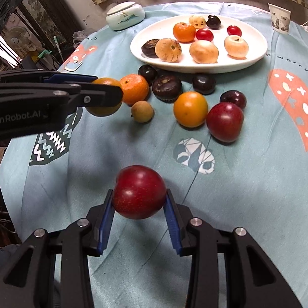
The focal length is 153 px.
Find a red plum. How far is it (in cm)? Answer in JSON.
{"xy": [139, 191], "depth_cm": 9.6}
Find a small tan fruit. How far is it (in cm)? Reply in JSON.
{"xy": [142, 111], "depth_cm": 17.5}
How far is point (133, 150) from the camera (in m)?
0.18
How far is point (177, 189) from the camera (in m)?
0.14
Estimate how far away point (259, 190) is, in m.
0.11
